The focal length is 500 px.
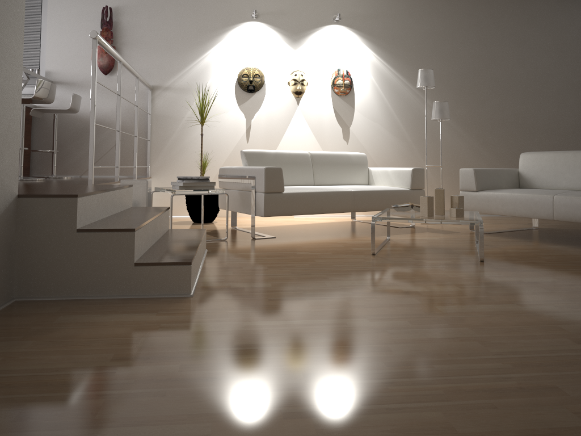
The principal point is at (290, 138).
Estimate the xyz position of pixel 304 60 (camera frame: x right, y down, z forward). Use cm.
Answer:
(17, -93, 591)

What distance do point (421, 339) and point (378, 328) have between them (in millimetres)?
172

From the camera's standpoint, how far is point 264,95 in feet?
19.1

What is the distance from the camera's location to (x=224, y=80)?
19.0 feet

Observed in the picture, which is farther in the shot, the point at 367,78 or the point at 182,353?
the point at 367,78

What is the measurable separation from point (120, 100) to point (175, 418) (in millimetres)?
3358

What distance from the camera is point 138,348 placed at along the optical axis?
1583 millimetres

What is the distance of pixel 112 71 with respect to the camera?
223 inches

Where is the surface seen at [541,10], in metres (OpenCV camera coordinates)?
(3.18, -1.62, 6.29)

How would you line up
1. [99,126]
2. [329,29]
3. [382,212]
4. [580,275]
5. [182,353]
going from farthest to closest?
1. [329,29]
2. [99,126]
3. [382,212]
4. [580,275]
5. [182,353]

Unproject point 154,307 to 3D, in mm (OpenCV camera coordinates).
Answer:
(-560, 694, 2041)

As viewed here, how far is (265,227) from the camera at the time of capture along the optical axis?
4.76 m

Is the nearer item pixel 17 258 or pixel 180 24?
pixel 17 258

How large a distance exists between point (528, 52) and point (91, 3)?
5.31 m

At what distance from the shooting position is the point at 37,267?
2.16 metres

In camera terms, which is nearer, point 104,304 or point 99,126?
point 104,304

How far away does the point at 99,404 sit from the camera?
1.21m

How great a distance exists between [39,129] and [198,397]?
5045 mm

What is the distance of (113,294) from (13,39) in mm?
1176

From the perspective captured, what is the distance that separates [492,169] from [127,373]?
154 inches

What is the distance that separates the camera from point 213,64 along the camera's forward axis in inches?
228

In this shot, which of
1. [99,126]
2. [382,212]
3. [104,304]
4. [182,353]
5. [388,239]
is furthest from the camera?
[99,126]

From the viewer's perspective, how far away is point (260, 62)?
585 cm
